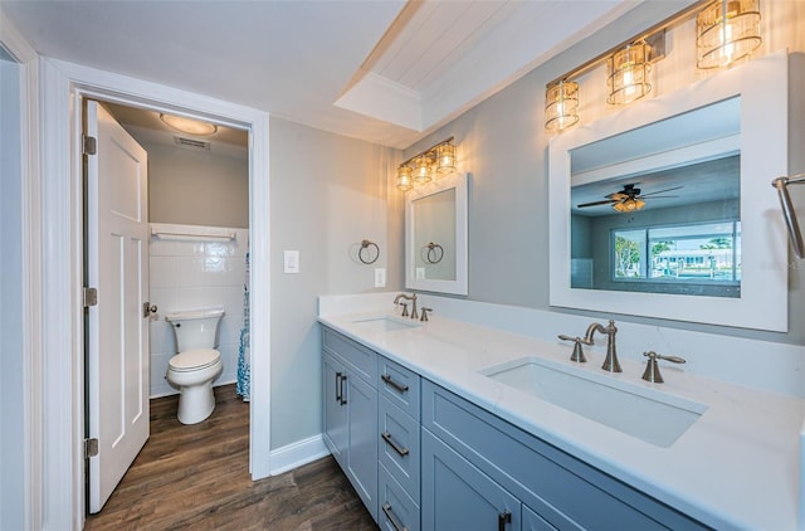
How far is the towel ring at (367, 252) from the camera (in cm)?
208.6
